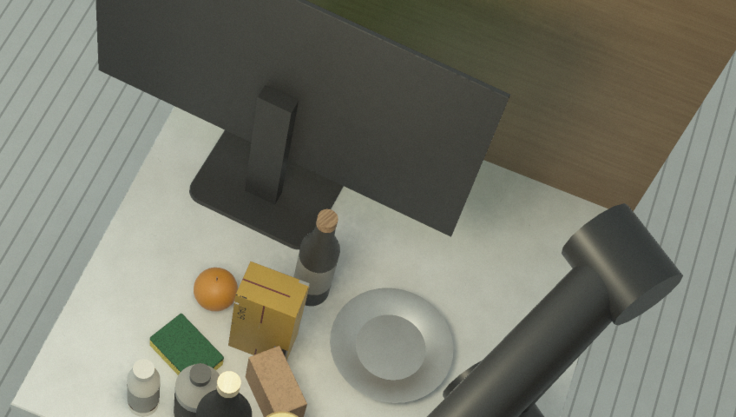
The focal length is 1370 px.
[INFO] the monitor at <305, 109> depth estimate (m): 2.02
[INFO] sensor-to-point at <105, 174> distance (m): 3.01
[INFO] 3D distance between the plate at <391, 345> and the point at <263, 34> (m): 0.54
